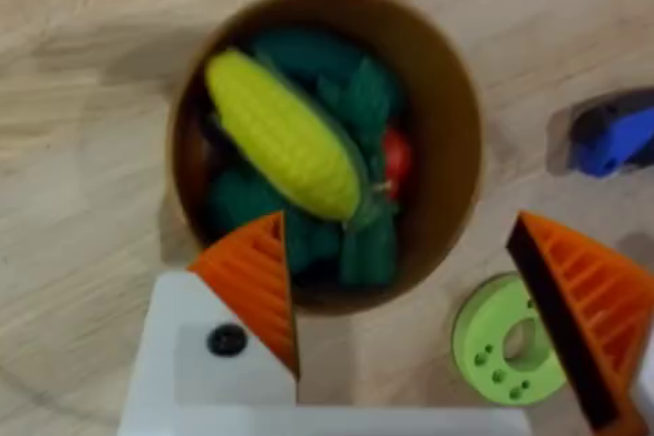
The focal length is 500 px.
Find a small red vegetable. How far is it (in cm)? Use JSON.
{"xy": [395, 158], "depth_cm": 28.6}
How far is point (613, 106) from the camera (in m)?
0.33
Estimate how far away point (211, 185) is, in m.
0.30
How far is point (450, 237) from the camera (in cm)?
25.7
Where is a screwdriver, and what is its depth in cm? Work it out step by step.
Pixel: (651, 129)
Opposite edges: (644, 90), (647, 166)
Size in pixels = sqrt((647 - 644)^2 + (166 - 90)^2) = 76 px
Actual size: about 5.1 cm
Depth = focal length * actual size / size in pixels = 500 * 5.1 / 76 = 33.6 cm
